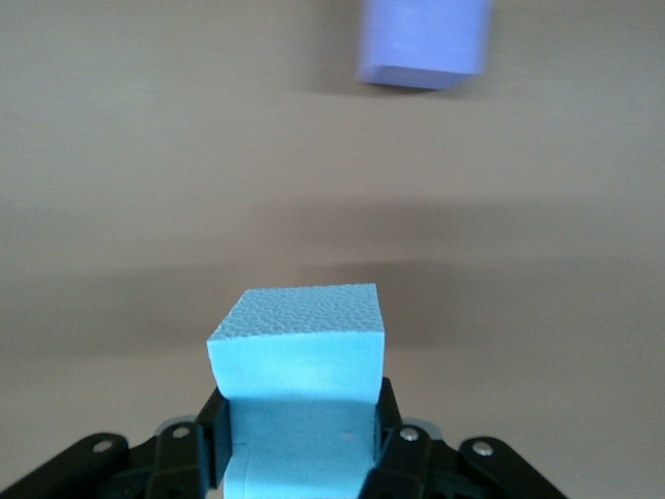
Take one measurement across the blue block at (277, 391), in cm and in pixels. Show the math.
Real size ~ 5.3 cm
Edges: (220, 391), (378, 391)
Size in pixels = 378 - 220 = 158 px
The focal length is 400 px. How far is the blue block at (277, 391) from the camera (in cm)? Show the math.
Distance = focal length * real size / size in pixels = 400 * 5.3 / 158 = 13.4 cm
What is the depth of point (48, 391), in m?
0.32
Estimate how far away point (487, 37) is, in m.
0.29
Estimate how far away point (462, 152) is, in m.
0.30
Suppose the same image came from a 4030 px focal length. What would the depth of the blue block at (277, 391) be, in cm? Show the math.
Distance = focal length * real size / size in pixels = 4030 * 5.3 / 158 = 135.2 cm
